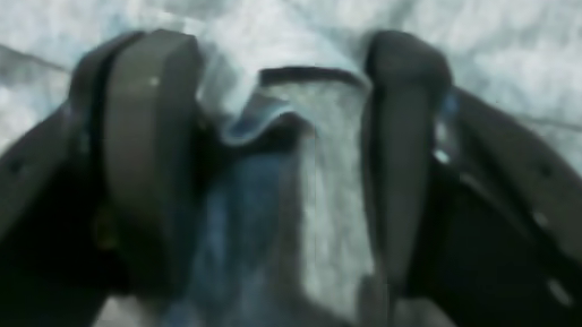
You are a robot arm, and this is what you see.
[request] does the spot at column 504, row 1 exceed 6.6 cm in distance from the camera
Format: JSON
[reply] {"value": true}
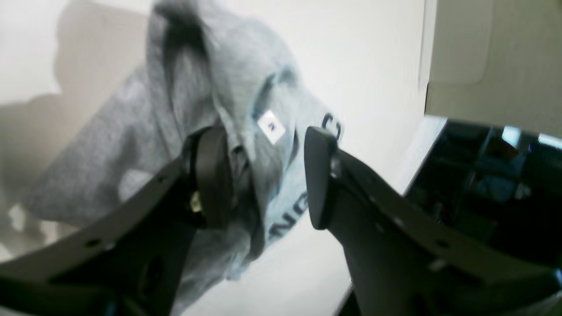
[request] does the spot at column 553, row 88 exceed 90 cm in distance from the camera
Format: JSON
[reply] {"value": false}
